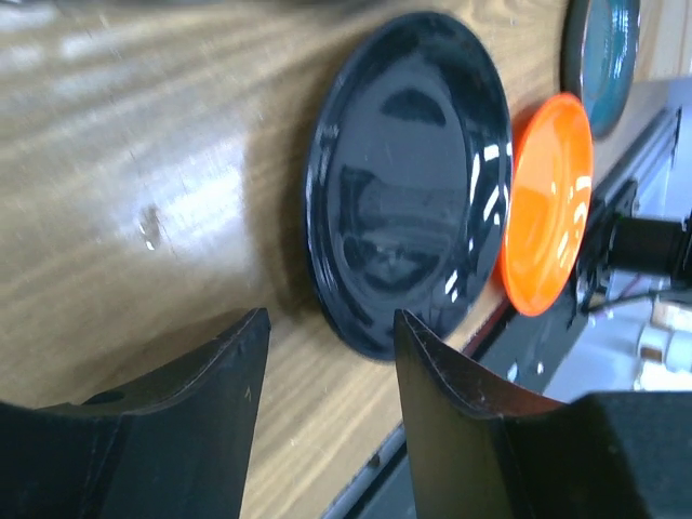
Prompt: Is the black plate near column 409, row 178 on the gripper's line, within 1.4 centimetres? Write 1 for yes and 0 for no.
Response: 0

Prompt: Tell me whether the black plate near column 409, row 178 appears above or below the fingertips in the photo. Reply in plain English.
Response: The black plate near column 409, row 178 appears above the fingertips in the photo.

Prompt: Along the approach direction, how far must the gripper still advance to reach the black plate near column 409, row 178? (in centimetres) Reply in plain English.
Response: The approach depth from the fingertips to the black plate near column 409, row 178 is about 7.4 centimetres.

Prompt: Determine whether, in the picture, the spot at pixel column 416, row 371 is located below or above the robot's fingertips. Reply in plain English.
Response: The spot at pixel column 416, row 371 appears below the robot's fingertips in the picture.

